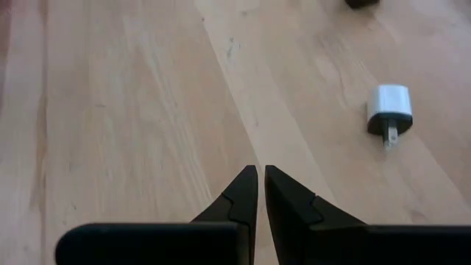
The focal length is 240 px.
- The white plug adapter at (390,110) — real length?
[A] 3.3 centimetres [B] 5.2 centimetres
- B
